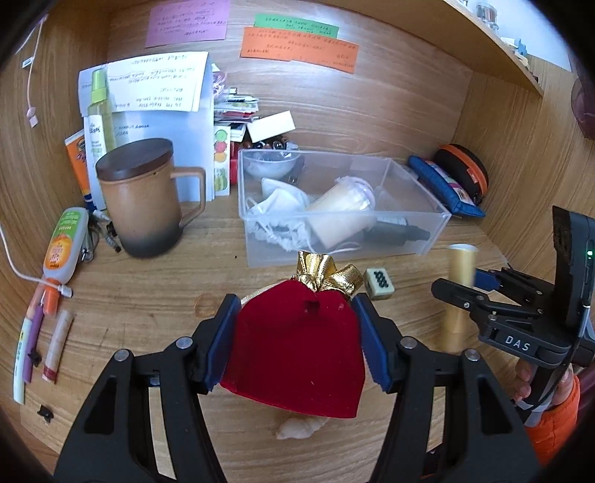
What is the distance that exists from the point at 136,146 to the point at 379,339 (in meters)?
0.273

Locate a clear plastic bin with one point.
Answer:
[337, 254]

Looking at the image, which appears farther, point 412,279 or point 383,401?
point 412,279

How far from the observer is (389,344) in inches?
2.85

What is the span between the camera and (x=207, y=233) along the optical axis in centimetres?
27.3

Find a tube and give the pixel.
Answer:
(63,242)

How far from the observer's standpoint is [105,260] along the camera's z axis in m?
0.206

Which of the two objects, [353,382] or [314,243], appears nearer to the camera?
[353,382]

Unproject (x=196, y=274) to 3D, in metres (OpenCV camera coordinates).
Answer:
(-0.107, 0.036, 0.224)

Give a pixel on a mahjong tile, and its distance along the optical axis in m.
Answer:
(378,284), 0.230 m

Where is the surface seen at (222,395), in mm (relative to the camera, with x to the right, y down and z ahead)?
(-58, 120, 140)

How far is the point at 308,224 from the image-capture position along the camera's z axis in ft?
0.695

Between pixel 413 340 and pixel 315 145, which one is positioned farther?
pixel 315 145

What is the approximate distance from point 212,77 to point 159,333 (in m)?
0.273

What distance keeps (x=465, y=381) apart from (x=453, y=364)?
0.014 metres

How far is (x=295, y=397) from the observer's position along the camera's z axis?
8.7 cm

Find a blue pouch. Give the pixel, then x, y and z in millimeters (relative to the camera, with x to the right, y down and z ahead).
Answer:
(443, 186), at (295, -110, 388)

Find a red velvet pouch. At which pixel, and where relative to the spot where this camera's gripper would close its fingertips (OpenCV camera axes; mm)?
[298, 353], offset (0, 18, -33)

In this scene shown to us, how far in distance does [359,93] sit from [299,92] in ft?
0.395

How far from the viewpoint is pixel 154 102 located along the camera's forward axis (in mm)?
186

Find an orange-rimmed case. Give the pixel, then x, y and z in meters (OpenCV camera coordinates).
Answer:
(461,175), at (0.350, -0.140, 0.382)

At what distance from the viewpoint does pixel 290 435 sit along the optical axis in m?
0.122

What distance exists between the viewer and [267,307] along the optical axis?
4.20 inches
